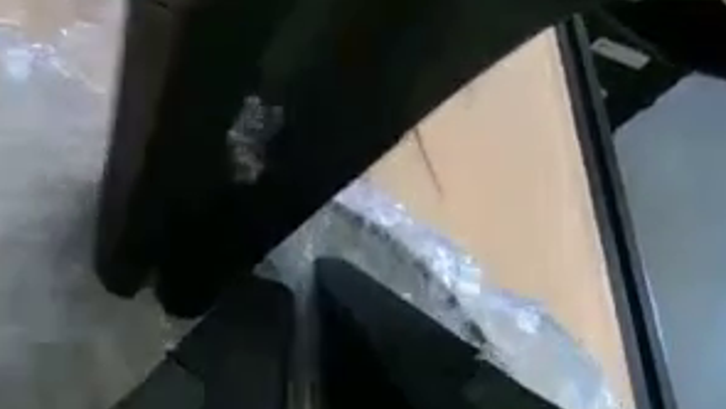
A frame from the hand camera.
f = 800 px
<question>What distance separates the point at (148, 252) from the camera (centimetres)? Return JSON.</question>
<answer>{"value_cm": 11.9}</answer>
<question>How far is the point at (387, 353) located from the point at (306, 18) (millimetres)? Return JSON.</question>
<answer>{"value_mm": 49}</answer>
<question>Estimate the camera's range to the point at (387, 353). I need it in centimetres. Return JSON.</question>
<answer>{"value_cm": 7.9}</answer>
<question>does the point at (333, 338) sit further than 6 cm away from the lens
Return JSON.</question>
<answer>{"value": true}</answer>
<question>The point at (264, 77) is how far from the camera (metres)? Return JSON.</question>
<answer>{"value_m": 0.109}</answer>
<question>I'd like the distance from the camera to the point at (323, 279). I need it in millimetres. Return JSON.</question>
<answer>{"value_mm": 101}</answer>
